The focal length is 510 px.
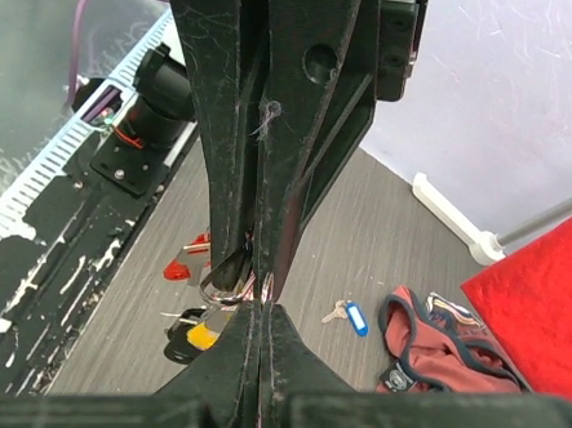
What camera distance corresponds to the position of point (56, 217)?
20.73 inches

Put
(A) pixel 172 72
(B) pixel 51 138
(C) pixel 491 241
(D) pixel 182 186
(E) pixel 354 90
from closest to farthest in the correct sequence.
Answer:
(E) pixel 354 90 < (A) pixel 172 72 < (B) pixel 51 138 < (D) pixel 182 186 < (C) pixel 491 241

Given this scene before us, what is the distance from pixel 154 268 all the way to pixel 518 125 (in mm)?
642

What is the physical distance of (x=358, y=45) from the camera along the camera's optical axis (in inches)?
5.70

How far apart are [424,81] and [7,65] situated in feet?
2.005

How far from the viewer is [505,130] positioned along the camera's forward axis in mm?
872

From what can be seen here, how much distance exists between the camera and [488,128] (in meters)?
0.876

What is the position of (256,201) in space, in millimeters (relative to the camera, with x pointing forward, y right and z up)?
(151, -9, 3)

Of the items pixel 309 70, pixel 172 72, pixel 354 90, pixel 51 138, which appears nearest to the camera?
pixel 309 70

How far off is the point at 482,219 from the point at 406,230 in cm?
24.9

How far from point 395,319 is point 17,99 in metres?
0.544

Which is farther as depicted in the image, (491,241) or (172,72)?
(491,241)

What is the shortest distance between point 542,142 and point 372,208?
1.028 ft

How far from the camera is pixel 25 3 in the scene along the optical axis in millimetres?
650

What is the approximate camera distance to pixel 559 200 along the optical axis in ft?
3.064

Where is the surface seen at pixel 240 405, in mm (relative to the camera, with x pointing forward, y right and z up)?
(73, -7, -29)

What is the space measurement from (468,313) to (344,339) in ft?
0.782

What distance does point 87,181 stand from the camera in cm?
56.8

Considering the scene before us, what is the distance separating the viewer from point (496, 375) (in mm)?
677

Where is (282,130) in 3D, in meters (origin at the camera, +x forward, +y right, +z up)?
(0.133, -0.001, 0.021)

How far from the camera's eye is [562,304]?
0.556 metres

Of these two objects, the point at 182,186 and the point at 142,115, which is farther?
the point at 182,186

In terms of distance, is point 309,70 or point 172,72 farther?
point 172,72
